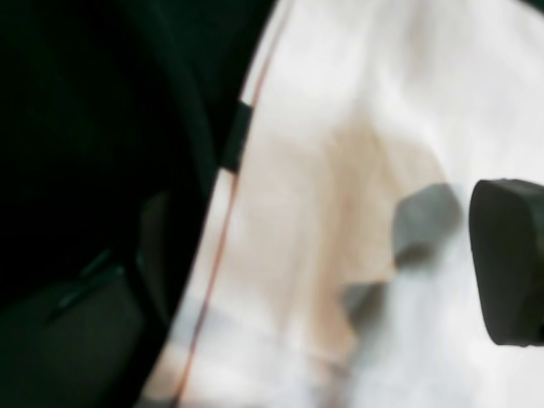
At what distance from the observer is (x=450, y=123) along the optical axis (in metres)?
0.112

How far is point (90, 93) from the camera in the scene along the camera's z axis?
12.1 centimetres

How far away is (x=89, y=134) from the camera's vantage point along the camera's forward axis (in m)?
0.121

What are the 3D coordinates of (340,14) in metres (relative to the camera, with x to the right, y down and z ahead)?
(0.020, -0.055, 0.115)

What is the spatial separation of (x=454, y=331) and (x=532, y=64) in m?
0.086

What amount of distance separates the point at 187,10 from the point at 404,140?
71 mm

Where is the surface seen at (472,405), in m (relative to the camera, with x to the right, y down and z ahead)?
(0.062, 0.063, 0.110)

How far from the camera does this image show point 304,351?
0.114m

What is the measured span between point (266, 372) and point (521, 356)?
0.079m

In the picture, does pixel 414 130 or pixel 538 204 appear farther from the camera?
pixel 414 130

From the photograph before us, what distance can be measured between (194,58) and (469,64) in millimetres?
80

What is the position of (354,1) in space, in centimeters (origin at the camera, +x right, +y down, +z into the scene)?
(2.4, -5.9, 11.5)

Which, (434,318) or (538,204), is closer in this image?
(538,204)

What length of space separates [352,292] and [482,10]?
0.094m

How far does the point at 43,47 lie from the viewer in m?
0.123

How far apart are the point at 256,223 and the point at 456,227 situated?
0.195 ft

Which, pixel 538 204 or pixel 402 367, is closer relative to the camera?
pixel 538 204

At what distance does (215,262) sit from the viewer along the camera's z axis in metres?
0.117

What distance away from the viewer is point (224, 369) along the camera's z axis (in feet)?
0.378

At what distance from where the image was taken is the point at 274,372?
0.374 feet

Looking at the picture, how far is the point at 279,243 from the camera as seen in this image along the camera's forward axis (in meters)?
0.115
